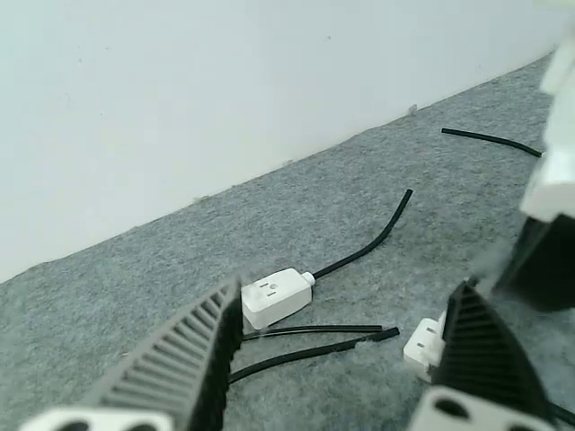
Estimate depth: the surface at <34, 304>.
The camera is 40.1 cm from the surface at <34, 304>.
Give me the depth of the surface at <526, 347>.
Around 23.0 cm.
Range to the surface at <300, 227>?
The depth is 39.1 cm.
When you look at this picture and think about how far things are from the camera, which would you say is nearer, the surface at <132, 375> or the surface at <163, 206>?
The surface at <132, 375> is closer.
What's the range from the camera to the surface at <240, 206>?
Its depth is about 45.6 cm.
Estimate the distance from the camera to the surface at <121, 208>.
I'd say 45.2 cm.
